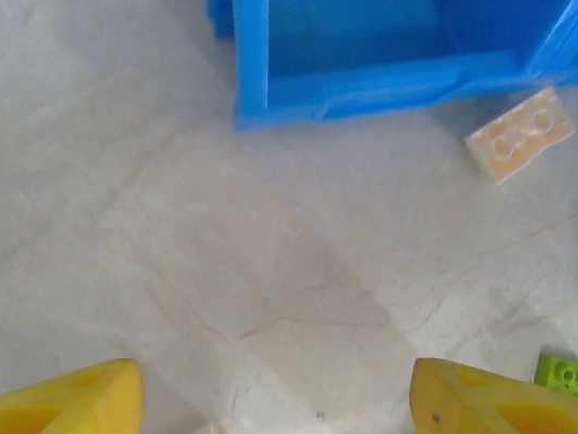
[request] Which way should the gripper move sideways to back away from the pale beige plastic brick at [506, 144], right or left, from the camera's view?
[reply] left
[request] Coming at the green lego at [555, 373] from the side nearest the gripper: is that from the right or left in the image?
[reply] left
